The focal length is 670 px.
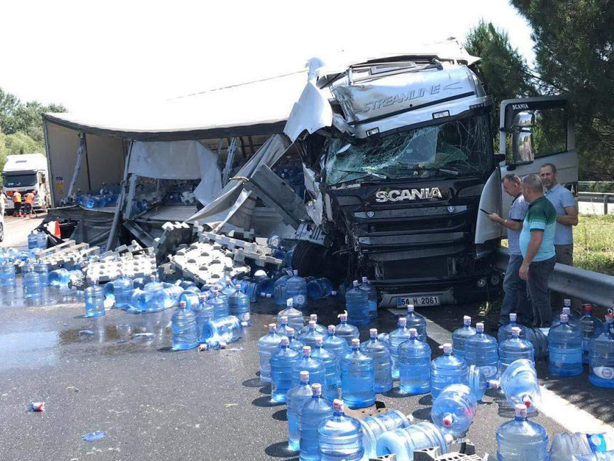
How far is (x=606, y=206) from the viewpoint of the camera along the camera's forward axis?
21704 millimetres

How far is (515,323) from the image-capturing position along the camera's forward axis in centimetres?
672

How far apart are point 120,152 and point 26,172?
18212 millimetres

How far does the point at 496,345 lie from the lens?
6.52m

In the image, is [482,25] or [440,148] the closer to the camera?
[440,148]

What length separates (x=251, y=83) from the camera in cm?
1941

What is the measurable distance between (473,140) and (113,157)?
42.7 feet

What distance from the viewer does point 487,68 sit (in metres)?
10.1

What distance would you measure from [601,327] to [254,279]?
5950mm

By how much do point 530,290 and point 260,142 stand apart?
10.6 meters

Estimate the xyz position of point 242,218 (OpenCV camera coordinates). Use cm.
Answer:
(-125, -23, 1297)

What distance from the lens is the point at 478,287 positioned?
897 cm

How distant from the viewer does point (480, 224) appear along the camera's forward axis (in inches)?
338

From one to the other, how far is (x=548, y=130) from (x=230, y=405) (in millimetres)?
5913

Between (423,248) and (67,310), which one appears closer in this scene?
(423,248)

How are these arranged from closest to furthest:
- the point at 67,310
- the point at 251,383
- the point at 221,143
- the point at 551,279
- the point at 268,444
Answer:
the point at 268,444, the point at 251,383, the point at 551,279, the point at 67,310, the point at 221,143

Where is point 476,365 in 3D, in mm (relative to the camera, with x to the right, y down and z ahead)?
(1545, 1232, 6294)

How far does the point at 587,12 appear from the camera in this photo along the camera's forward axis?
26.0 feet

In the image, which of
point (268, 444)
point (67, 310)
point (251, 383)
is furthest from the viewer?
point (67, 310)

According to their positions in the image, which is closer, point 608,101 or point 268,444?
point 268,444

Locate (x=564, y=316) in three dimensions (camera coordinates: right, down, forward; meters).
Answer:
(2.37, 0.79, 6.37)

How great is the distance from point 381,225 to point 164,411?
13.0ft

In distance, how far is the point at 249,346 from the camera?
7.91 metres
